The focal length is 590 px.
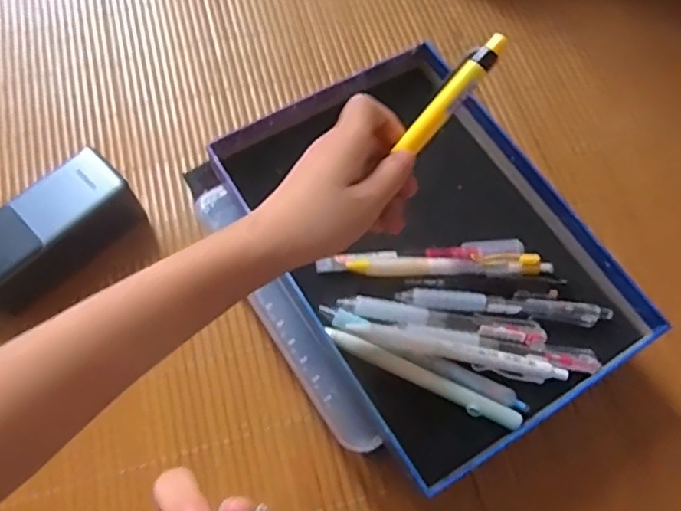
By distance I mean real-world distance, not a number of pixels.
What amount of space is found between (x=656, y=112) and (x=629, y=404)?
272mm

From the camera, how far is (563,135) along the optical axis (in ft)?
1.709

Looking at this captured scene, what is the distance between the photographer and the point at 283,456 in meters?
0.405

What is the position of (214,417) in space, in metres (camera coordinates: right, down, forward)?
(-0.089, 0.114, 0.416)

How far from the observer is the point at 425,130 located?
31.6 cm

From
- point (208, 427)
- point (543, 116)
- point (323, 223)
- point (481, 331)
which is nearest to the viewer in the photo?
point (323, 223)

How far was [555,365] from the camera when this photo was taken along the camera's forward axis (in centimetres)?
37.4

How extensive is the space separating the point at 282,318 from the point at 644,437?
270mm

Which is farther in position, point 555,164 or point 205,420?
point 555,164

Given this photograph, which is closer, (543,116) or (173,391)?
(173,391)

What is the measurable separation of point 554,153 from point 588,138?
39mm

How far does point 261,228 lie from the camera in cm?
26.9

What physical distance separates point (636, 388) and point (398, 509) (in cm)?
19.6

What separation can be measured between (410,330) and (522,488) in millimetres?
143

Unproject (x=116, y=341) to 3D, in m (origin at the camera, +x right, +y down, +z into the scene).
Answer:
(-0.093, 0.036, 0.245)

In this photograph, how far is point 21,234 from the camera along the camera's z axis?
0.416m

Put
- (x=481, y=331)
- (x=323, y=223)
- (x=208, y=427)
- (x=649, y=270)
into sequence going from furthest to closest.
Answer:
(x=649, y=270) → (x=208, y=427) → (x=481, y=331) → (x=323, y=223)

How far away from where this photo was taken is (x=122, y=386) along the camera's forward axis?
26.5 centimetres

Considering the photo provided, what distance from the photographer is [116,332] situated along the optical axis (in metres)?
0.245

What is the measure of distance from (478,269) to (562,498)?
0.548 ft

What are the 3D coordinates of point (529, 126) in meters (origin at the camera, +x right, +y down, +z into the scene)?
(0.167, -0.114, 0.522)

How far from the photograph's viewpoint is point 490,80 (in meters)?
0.535

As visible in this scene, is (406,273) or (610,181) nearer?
(406,273)
